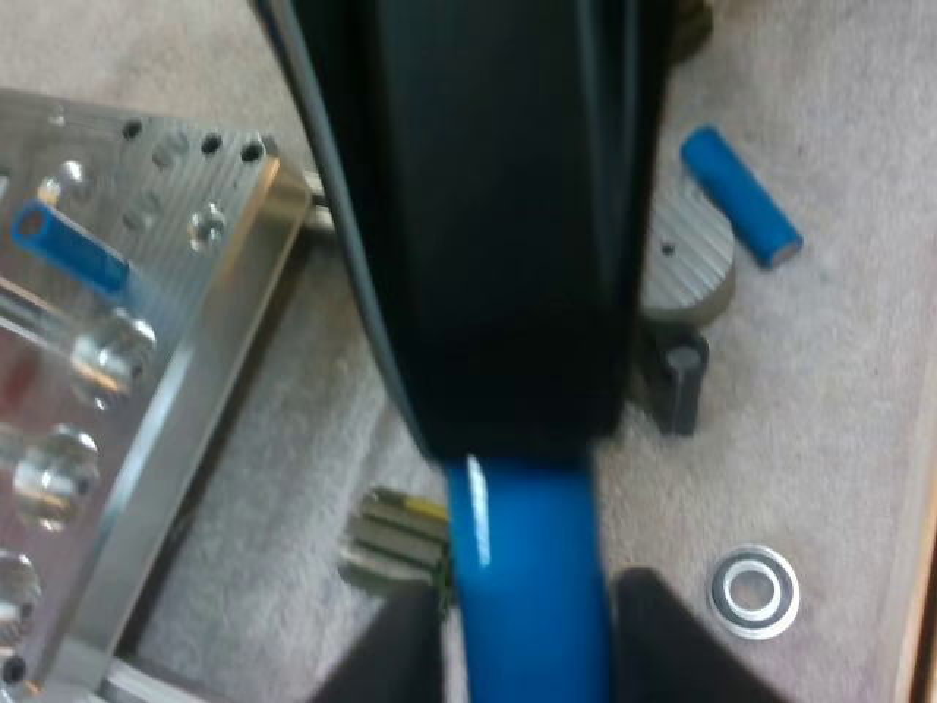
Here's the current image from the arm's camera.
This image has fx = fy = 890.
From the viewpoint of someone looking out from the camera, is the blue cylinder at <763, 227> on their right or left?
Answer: right
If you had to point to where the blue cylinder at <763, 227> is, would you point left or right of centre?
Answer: right
